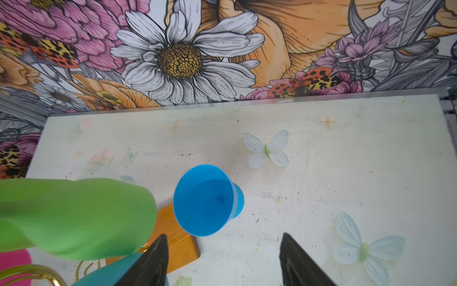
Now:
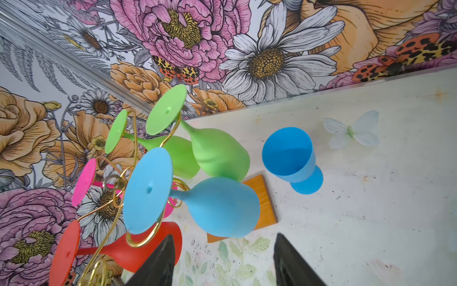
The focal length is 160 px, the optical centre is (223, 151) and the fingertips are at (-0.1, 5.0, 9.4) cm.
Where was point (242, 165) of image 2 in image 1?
[145, 224]
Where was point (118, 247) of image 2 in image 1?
out of view
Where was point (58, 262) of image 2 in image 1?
out of view
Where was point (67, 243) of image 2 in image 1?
out of view
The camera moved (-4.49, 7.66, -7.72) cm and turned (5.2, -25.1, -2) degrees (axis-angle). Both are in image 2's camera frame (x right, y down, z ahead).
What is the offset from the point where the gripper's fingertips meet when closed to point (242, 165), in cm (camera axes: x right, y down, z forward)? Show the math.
Same point in image 1: (145, 224)
Lens distortion: small
Corrected for the turn = (145, 224) rotated by (-5.2, 25.1, 2) degrees = (216, 232)
Disparity in y = 232 - 165 = 67 px
Pixels from centre = 232 - 151 = 81 px
Depth = (focal length × move down - pixels from centre × move ahead) / disparity = (160 × 7.66 - 81 × (-7.72)) / 67 = (1225.6 - (-625.32)) / 67 = 1850.92 / 67 = 27.6 cm
Right of the camera = (x - centre x) × depth / focal length = (242 - 223) × 27.6 / 160 = 3.3 cm
Down from the camera = (y - centre y) × depth / focal length = (165 - 151) × 27.6 / 160 = 2.4 cm
From the fingertips = (right, down, depth) - fingertips = (3.3, 2.4, 27.6) - (-0.1, 5.0, 9.4) = (3.4, -2.6, 18.2) cm
Between the fingers? no
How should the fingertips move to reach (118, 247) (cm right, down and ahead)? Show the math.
Same point in image 1: out of view, so can't triangulate
Depth by eye ≈ 25.4 cm
Right of the camera ≈ -16.8 cm
Down from the camera ≈ 14.2 cm
From the fingertips = (right, down, depth) - fingertips = (-16.8, 14.2, 25.4) - (-0.1, 5.0, 9.4) = (-16.7, 9.2, 16.0) cm
Between the fingers? no
